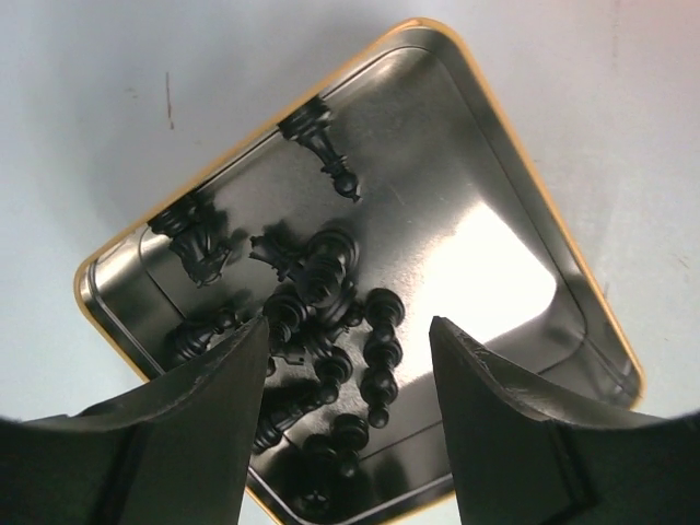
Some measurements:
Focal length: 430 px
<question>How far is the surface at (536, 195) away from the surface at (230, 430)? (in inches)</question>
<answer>5.3 in</answer>
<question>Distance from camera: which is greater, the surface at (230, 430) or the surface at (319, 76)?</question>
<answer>the surface at (319, 76)</answer>
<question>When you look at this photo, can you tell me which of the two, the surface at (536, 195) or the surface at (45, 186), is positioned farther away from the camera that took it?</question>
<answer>the surface at (45, 186)</answer>
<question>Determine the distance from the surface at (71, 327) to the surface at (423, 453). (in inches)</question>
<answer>8.3 in</answer>
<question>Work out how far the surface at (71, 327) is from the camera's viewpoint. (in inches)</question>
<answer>9.6 in</answer>
